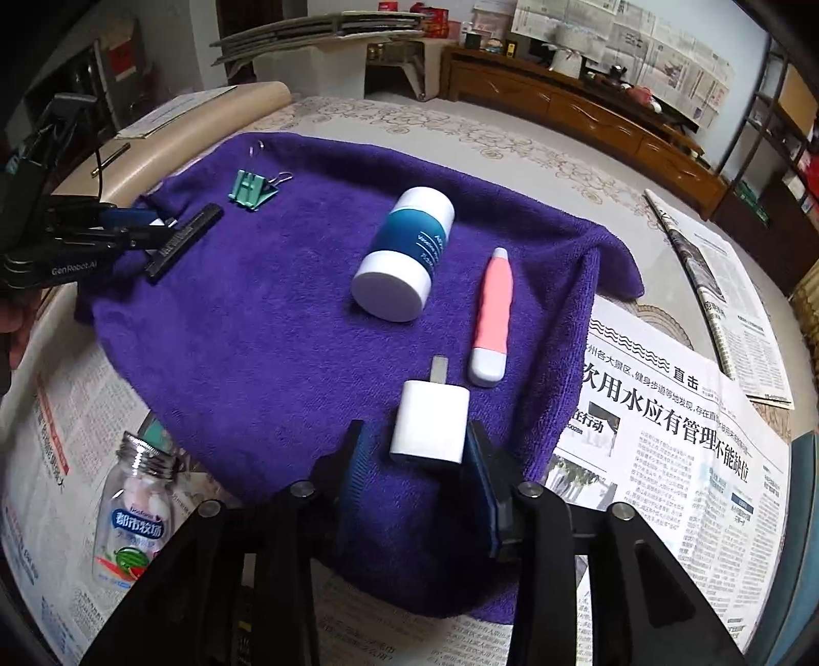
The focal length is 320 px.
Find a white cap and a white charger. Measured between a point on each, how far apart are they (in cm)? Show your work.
White cap: pixel (390, 285), depth ~ 13.5 cm
White charger: pixel (433, 410), depth ~ 11.0 cm
Difference across the image ~ 5.2 cm
Depth difference = 13.5 - 11.0 = 2.5 cm
Distance = sqrt(difference across the image**2 + depth difference**2) = sqrt(5.2**2 + 2.5**2) = 5.8 cm
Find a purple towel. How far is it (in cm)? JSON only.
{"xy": [251, 352], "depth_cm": 14.6}
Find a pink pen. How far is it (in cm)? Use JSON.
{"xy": [487, 363], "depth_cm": 13.7}
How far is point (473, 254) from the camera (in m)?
0.185
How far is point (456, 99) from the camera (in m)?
1.476
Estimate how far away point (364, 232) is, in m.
0.191
